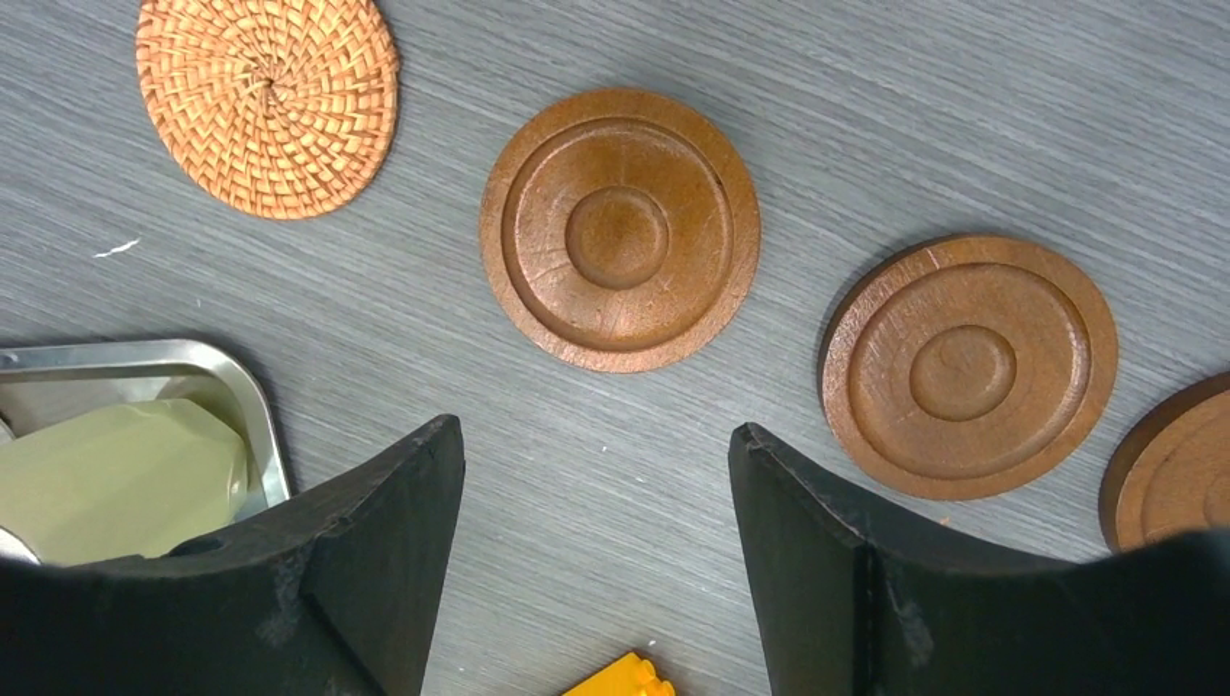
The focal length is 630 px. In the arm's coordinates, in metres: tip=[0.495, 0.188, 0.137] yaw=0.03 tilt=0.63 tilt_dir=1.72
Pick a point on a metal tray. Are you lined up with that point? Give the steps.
Metal tray: at (61, 380)
Where the gripper would land, going straight down: (622, 332)
Offset right in the picture ~ -0.272 m
Offset up in the picture ~ -0.033 m
Picture right, in the arm's axes = (cos(yaw), sin(yaw)) = (cos(0.03), sin(0.03)) = (1.000, 0.030)
Picture up, in the arm's axes = (-sin(yaw), cos(yaw)) = (-0.030, 1.000)
Move = offset right * picture right + offset up * picture up = -0.272 * (1.000, 0.030) + (-0.033) * (-0.030, 1.000) = (-0.271, -0.041) m
New position = tip + move = (0.495, 0.188) + (-0.271, -0.041) = (0.224, 0.147) m
Distance to move = sqrt((-0.271)**2 + (-0.041)**2) = 0.274 m
Lined up (within 0.02 m)? 0.274 >= 0.02, so no
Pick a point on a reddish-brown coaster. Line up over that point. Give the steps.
Reddish-brown coaster: at (621, 210)
Where the gripper would land, going straight down: (622, 332)
Offset right in the picture ~ -0.001 m
Offset up in the picture ~ 0.048 m
Picture right, in the arm's axes = (cos(yaw), sin(yaw)) = (cos(0.03), sin(0.03)) = (1.000, 0.030)
Picture up, in the arm's axes = (-sin(yaw), cos(yaw)) = (-0.030, 1.000)
Move = offset right * picture right + offset up * picture up = -0.001 * (1.000, 0.030) + 0.048 * (-0.030, 1.000) = (-0.002, 0.048) m
New position = tip + move = (0.495, 0.188) + (-0.002, 0.048) = (0.493, 0.236) m
Distance to move = sqrt((-0.002)**2 + 0.048**2) = 0.048 m
Lined up before the move (within 0.02 m)? 0.048 >= 0.02, so no
